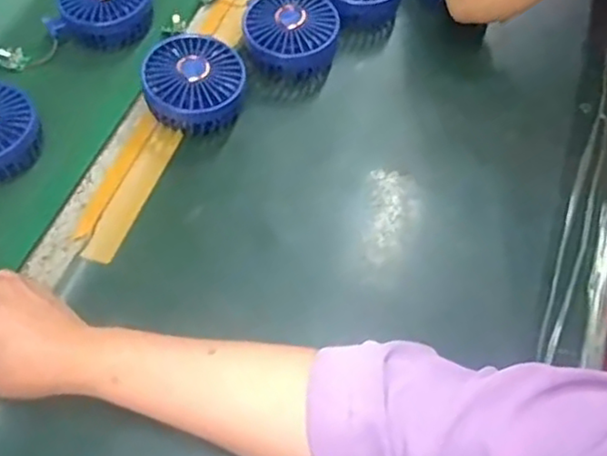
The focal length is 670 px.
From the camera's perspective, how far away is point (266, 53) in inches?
23.40

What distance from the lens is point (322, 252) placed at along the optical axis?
56.3cm

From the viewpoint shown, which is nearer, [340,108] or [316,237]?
[316,237]

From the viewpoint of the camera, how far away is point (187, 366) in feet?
1.416

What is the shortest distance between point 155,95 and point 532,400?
0.381 metres

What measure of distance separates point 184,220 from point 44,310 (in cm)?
14.5

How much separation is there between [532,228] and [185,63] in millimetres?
319

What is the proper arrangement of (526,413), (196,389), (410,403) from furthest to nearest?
(196,389), (410,403), (526,413)

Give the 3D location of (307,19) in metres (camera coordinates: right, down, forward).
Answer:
(0.004, -0.190, 0.610)

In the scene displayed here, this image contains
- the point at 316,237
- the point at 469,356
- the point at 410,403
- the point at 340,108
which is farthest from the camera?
the point at 340,108

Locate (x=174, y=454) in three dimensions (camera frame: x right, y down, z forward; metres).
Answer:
(-0.085, 0.150, 0.448)

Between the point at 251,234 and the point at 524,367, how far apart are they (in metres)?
0.279

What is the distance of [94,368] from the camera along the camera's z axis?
1.391 feet

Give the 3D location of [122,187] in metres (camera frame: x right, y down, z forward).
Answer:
(-0.151, -0.034, 0.559)

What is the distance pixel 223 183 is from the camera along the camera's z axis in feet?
1.871

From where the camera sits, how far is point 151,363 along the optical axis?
0.430m

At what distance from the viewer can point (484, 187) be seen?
1.916 ft

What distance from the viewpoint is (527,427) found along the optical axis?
1.033 ft

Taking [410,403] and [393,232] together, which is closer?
[410,403]

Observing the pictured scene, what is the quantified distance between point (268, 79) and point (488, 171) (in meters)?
0.215

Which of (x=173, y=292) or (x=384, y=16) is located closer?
(x=173, y=292)

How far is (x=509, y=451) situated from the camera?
1.027ft

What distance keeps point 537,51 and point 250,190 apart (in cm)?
32.0
